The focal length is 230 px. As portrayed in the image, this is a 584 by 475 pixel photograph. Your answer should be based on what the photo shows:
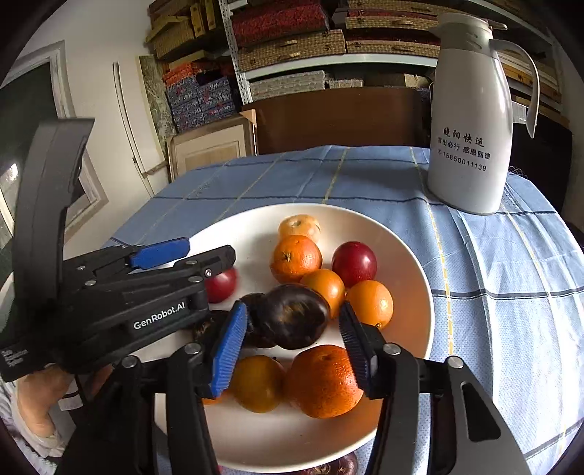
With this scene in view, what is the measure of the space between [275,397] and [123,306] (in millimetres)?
93

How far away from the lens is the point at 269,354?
159 mm

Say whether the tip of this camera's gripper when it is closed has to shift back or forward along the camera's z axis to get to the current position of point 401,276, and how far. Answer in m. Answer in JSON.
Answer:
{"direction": "forward", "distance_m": 0.038}

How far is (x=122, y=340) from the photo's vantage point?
0.063 m

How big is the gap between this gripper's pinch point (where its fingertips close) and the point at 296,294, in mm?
10

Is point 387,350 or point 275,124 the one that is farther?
point 275,124

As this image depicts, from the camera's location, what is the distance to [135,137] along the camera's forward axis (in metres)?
0.990

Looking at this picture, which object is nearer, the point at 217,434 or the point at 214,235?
the point at 217,434

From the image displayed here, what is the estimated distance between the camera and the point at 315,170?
42.8cm

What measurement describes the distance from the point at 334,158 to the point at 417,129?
701 millimetres

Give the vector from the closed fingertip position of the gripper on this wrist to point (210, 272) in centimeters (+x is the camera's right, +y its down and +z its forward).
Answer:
(-5.4, -2.2, 0.5)

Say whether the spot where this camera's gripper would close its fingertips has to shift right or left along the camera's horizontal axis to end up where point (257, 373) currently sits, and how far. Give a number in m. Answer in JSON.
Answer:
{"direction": "left", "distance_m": 0.022}

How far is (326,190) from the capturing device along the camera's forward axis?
13.96 inches

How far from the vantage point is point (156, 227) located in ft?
1.214

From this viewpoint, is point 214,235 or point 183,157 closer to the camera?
point 214,235

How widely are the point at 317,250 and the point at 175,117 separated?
1.572 m

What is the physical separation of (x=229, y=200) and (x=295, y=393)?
35.4 centimetres

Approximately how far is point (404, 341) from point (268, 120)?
1.160 meters

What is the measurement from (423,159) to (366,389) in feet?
1.576

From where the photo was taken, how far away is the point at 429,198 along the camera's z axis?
0.291 meters

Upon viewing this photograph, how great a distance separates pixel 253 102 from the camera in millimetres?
980

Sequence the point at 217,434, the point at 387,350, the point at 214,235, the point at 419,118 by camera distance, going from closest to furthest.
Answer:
the point at 387,350
the point at 217,434
the point at 214,235
the point at 419,118

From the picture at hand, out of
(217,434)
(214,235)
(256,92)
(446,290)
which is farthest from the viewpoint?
(256,92)

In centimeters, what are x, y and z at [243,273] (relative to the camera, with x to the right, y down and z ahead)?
(-5.3, 2.6, 23.0)

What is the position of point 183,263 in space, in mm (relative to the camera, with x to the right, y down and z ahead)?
(-65, 9, 120)

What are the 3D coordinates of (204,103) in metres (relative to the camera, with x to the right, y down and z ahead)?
(-0.549, -0.892, 1.092)

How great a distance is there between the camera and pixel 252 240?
259mm
